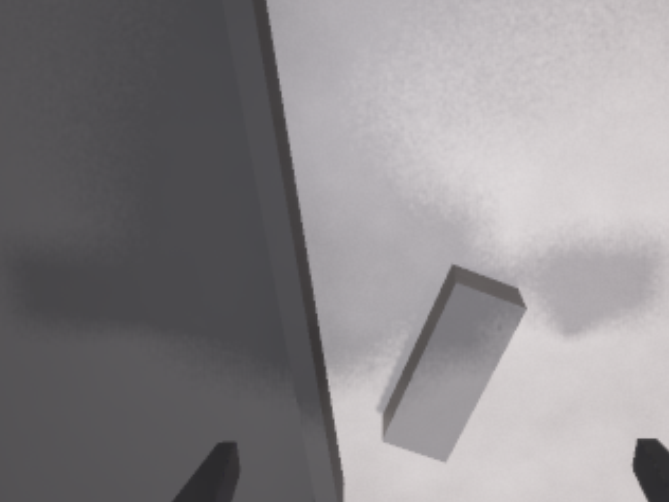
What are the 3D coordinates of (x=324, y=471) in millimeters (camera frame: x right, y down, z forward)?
(-3, 69, 198)

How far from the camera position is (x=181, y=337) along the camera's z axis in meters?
0.202

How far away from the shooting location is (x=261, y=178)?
0.548ft

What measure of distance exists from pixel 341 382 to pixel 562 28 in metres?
0.123

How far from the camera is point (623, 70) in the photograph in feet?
0.543

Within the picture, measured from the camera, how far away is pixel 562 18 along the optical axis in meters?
0.163

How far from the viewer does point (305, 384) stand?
18.8cm

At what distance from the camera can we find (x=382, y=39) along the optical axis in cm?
16.9

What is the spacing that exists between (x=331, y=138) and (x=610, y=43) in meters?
0.078

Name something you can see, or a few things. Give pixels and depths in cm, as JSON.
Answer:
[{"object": "block", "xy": [451, 363], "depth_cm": 18.4}, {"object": "tray", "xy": [64, 251], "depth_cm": 19.6}]

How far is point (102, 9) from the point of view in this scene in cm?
17.0

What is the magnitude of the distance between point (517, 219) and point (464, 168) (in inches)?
0.86

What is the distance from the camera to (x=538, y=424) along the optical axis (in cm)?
20.6

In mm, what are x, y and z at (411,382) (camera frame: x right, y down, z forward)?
(23, 39, 188)
